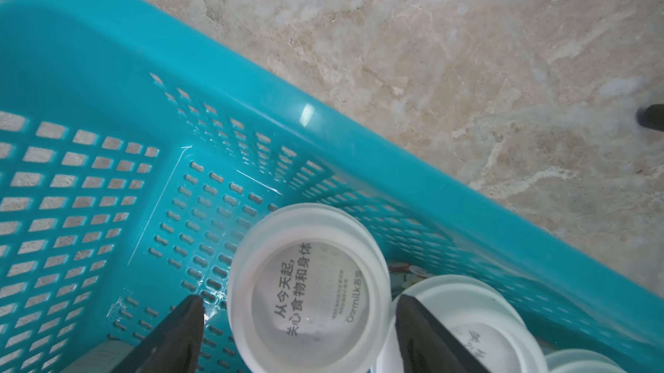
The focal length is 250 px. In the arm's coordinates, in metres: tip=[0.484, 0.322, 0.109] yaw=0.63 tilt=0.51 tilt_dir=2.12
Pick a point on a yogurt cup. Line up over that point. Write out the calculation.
Yogurt cup: pixel (308, 290)
Spot straight below the gripper: (300, 297)
Error right in the image ≈ 0.003 m
Error up in the image ≈ 0.003 m
Image right, in the arm's axes = (cos(yaw), sin(yaw)) = (cos(0.63), sin(0.63)) = (0.808, 0.589)
Image up, in the arm's axes = (-sin(yaw), cos(yaw)) = (-0.589, 0.808)
Move = error right × image right + error up × image up = 0.003 × (0.808, 0.589) + 0.003 × (-0.589, 0.808) = (0.001, 0.004) m
Goal = tip + move = (0.484, 0.322) + (0.001, 0.004) = (0.485, 0.326) m
Distance to move = √(0.001² + 0.004²) = 0.004 m
Already lined up (within 0.02 m)? 0.004 < 0.02, so yes
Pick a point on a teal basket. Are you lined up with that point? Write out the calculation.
Teal basket: pixel (134, 143)
Spot straight below the gripper: (300, 297)
Error right in the image ≈ -0.099 m
Error up in the image ≈ 0.064 m
Image right, in the arm's axes = (cos(yaw), sin(yaw)) = (cos(0.63), sin(0.63)) = (0.808, 0.589)
Image up, in the arm's axes = (-sin(yaw), cos(yaw)) = (-0.589, 0.808)
Move = error right × image right + error up × image up = -0.099 × (0.808, 0.589) + 0.064 × (-0.589, 0.808) = (-0.118, -0.007) m
Goal = tip + move = (0.484, 0.322) + (-0.118, -0.007) = (0.366, 0.315) m
Distance to move = √((-0.118)² + (-0.007)²) = 0.118 m
Lined up (within 0.02 m)? 0.118 ≥ 0.02, so no
